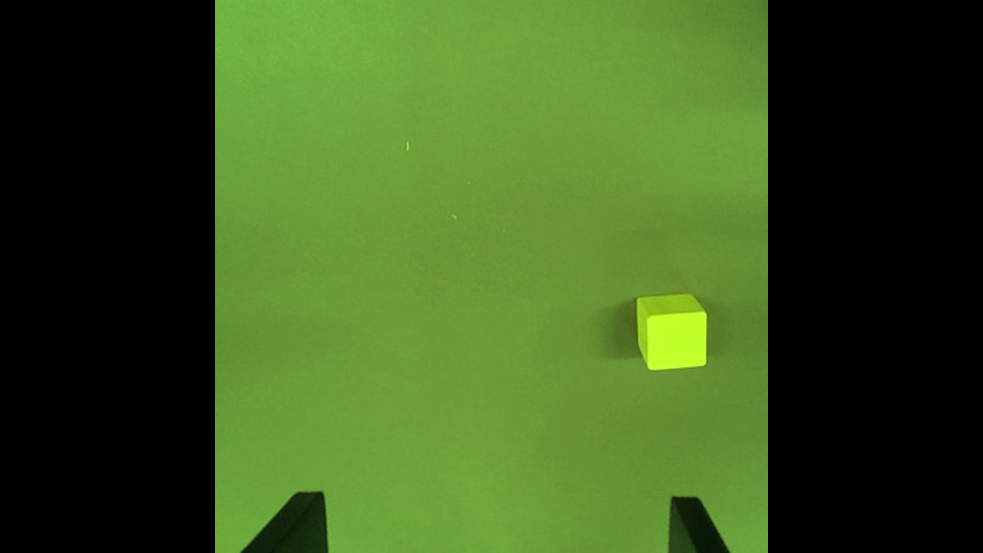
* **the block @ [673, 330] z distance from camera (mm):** 478
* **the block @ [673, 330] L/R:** right
